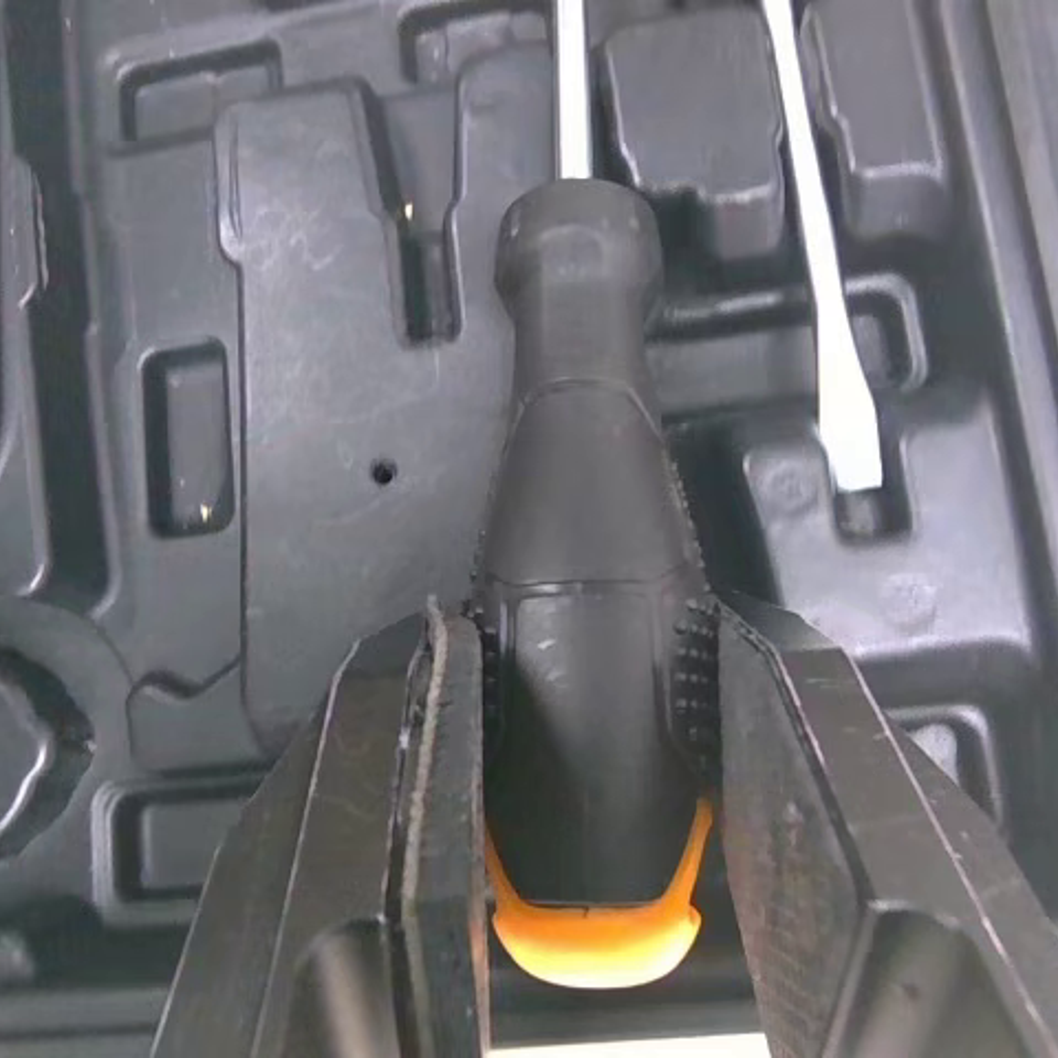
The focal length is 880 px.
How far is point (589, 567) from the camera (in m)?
0.08
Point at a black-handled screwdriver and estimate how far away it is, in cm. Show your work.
Pixel: (596, 611)
Edges: (596, 179), (596, 986)
Size in pixels = 986 - 179 = 807 px
True size ≈ 8.1 cm
Distance = focal length * true size / size in pixels = 880 * 8.1 / 807 = 8.8 cm
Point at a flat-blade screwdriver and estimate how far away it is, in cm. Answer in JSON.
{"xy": [845, 397], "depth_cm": 10.7}
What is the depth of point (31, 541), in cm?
12.4
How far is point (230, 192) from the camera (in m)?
0.12
